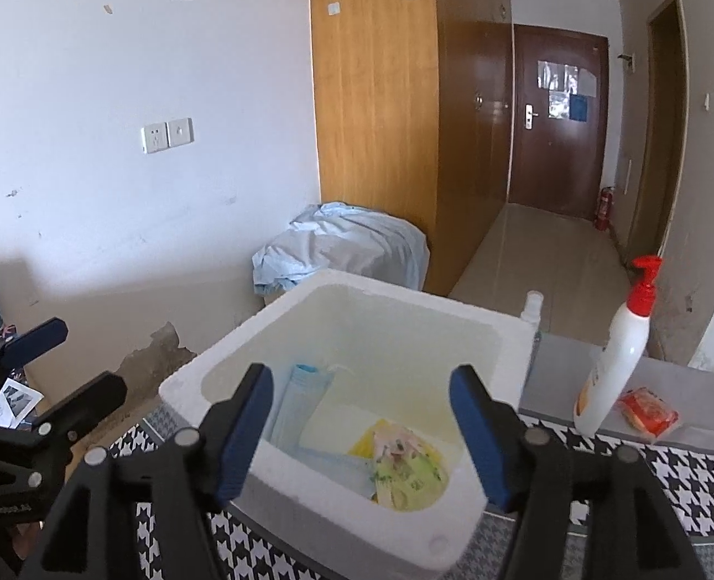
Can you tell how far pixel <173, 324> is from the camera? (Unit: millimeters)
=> About 1059 millimeters.
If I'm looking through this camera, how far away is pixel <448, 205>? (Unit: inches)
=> About 57.9 inches.
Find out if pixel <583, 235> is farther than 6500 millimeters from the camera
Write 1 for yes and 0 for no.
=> 0
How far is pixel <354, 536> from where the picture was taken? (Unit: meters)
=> About 0.104 meters.
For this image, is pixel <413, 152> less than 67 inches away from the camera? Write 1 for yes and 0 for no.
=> 1
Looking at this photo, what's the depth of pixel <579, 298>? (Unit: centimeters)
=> About 178.0 centimeters.
